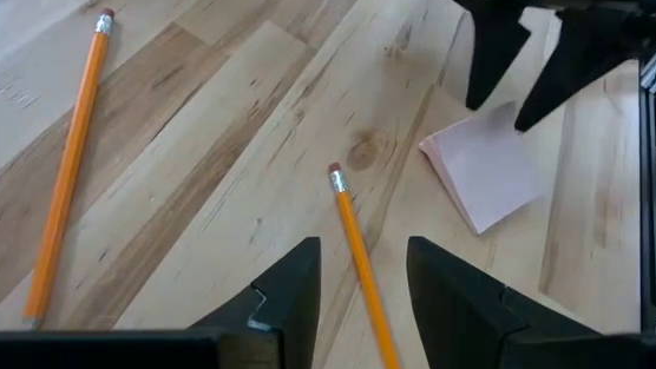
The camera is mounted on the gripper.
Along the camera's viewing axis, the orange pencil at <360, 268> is 22.4 centimetres out.
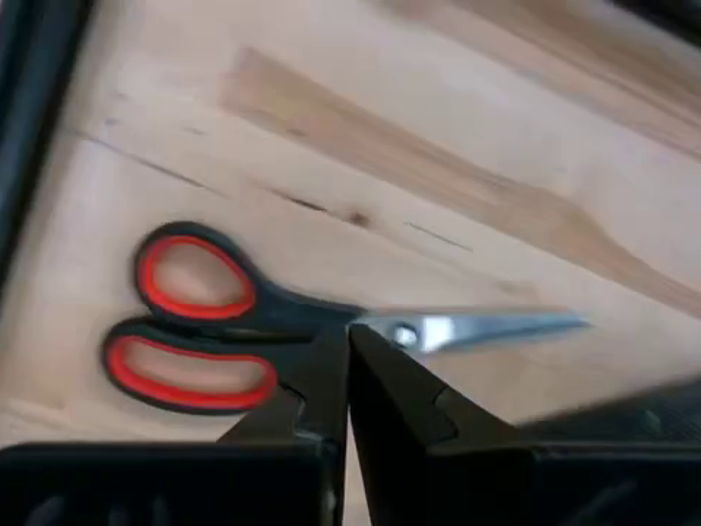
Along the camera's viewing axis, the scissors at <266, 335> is 18.1 centimetres out.
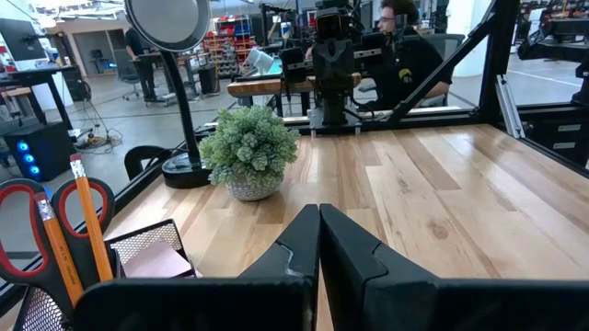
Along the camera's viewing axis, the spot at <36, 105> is 302.4 centimetres out.
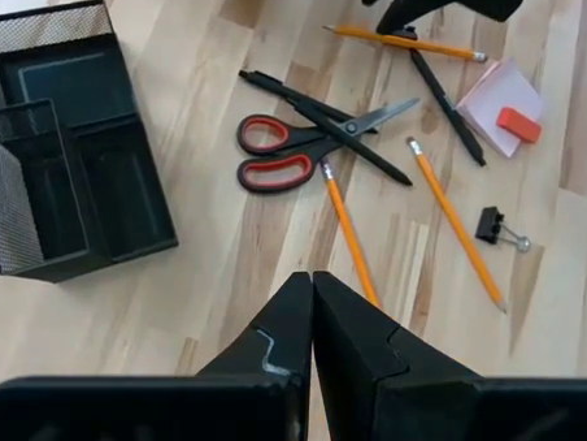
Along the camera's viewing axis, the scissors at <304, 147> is 39.6 centimetres out.
